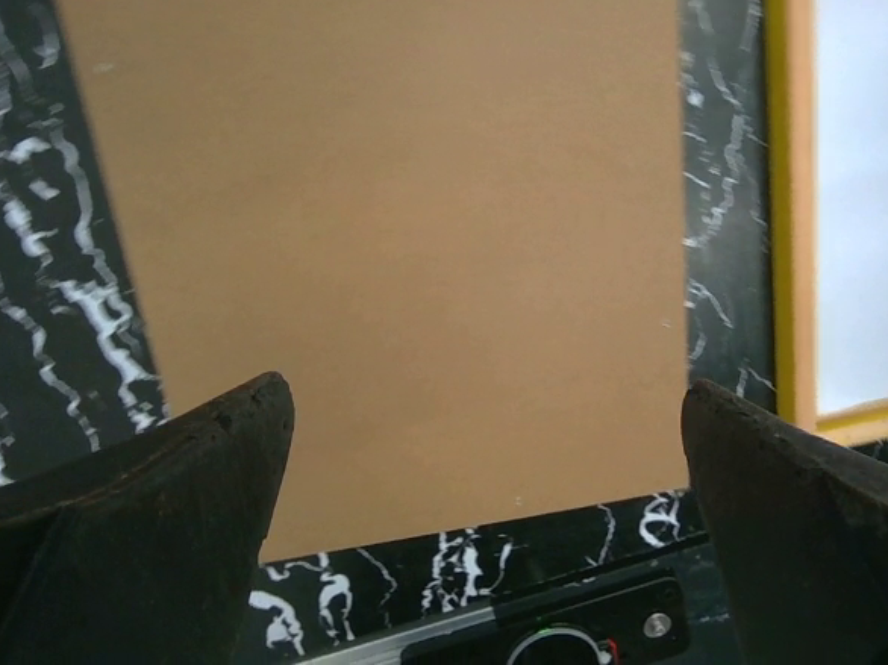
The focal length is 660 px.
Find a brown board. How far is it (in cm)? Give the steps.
Pixel: (385, 120)
Edges: (127, 250), (681, 232)
Apparent span = sqrt((681 - 127)^2 + (250 - 232)^2) = 554 px
Actual span: about 30.2 cm
Distance = focal length * actual span / apparent span = 660 * 30.2 / 554 = 36.0 cm
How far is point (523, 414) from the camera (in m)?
0.397
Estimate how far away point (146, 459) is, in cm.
9.2
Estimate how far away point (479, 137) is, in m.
0.347
